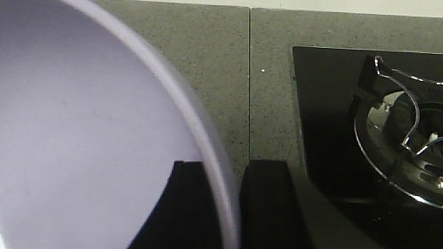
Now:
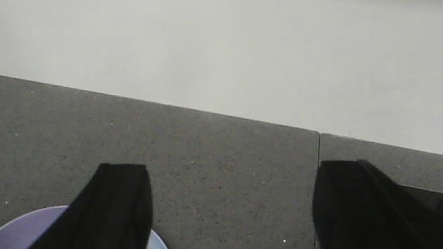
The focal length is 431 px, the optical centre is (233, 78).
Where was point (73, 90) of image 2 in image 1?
out of view
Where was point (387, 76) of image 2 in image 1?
out of view
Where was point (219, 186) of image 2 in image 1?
hidden
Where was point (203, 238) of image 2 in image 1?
hidden
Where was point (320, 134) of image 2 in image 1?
[250, 9]
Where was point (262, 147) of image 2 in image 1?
[191, 30]
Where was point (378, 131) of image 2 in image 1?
out of view
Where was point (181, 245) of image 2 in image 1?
hidden
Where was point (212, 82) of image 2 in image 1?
out of view
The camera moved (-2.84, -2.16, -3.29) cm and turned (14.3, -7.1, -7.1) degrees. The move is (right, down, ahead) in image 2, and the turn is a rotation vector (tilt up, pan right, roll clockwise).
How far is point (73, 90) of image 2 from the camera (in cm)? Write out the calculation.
Same point in image 1: out of view, so can't triangulate
Depth ≈ 78.2 cm
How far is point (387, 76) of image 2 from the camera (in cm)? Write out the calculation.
Same point in image 1: out of view, so can't triangulate
Depth ≈ 65.5 cm
